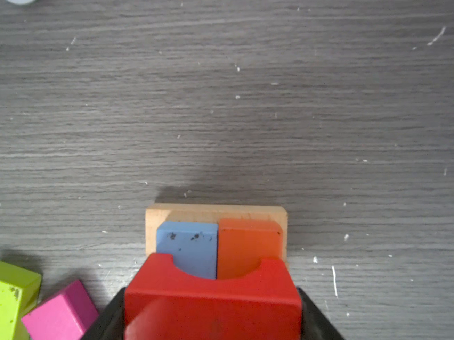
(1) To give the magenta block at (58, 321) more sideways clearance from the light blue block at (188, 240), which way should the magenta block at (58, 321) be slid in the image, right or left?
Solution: left
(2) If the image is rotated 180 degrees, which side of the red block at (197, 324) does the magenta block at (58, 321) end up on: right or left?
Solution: right
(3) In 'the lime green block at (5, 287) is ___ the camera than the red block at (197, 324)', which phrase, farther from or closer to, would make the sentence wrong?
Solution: closer to
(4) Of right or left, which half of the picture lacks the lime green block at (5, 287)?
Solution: right
